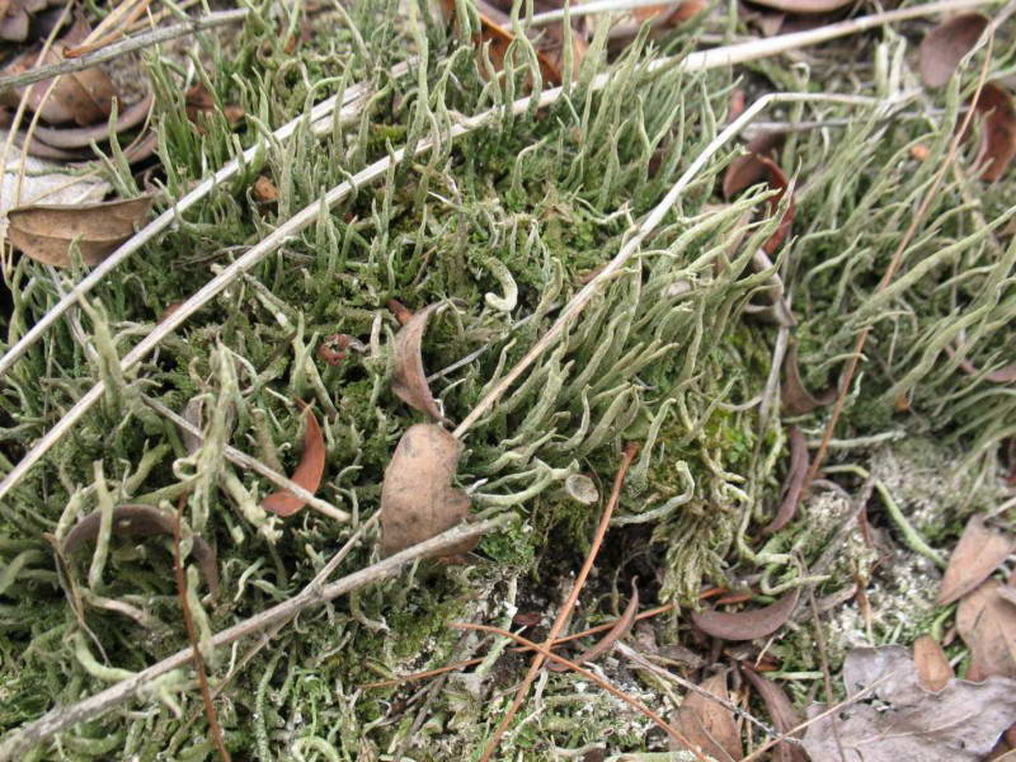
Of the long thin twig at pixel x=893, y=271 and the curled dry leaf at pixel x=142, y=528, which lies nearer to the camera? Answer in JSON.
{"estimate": "curled dry leaf"}
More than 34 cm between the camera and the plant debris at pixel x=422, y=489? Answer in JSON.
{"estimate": false}
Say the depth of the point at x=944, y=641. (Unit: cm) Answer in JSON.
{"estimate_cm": 23.2}
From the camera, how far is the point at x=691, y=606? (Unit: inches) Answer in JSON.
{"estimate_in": 8.9}
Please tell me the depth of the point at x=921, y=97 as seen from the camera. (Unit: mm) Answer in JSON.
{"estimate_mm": 260}
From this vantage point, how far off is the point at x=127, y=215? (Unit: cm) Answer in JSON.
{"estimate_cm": 21.4}
